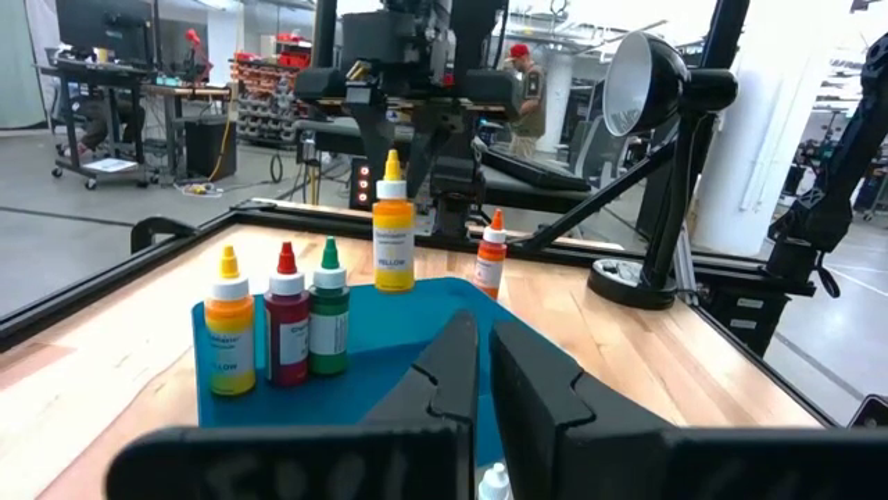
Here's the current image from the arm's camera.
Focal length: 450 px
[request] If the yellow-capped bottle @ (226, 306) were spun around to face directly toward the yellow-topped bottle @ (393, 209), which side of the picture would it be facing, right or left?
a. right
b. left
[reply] a
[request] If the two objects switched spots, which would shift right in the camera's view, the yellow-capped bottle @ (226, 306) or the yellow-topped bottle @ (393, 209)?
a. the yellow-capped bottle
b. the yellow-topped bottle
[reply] a
